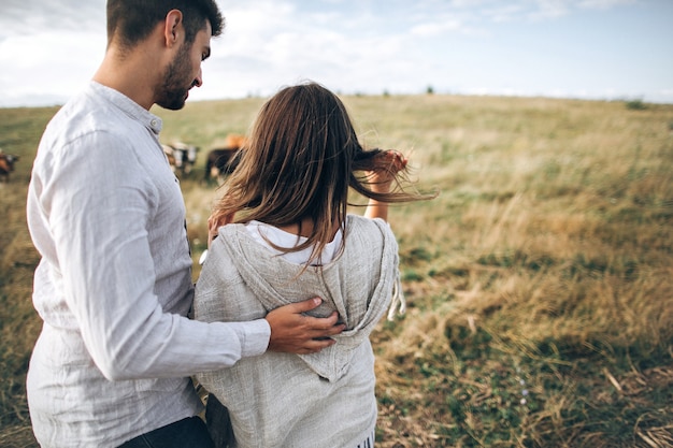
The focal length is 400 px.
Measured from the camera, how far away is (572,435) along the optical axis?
2.54m

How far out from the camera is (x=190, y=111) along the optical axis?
27.6 meters

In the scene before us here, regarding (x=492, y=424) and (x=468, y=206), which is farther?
(x=468, y=206)

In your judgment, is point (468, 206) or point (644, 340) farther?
point (468, 206)

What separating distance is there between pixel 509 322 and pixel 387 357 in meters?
1.19

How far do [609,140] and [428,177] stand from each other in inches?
236

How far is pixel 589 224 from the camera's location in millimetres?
5516

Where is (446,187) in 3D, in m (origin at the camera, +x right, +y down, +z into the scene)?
(2.29, -0.76, 8.30)

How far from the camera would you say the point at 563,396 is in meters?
2.79

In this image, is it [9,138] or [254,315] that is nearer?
[254,315]

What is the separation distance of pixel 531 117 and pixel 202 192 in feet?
54.9

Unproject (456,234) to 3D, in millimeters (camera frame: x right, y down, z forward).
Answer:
(1706, 153, 5688)

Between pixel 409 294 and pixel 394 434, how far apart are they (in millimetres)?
1755

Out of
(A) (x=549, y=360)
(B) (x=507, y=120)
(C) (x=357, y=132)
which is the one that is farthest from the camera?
(B) (x=507, y=120)

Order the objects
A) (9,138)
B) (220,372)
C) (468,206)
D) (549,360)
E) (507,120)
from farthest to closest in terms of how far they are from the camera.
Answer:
(507,120) > (9,138) > (468,206) > (549,360) > (220,372)

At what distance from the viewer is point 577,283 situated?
4.11m

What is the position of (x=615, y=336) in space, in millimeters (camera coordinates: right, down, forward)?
(2312, 935, 3312)

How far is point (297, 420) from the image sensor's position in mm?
1399

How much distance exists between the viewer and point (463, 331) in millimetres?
3607

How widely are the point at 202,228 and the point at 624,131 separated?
13635mm

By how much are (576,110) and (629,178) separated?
49.7ft

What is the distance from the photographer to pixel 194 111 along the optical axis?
90.3ft

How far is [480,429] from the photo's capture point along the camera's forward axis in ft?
8.82
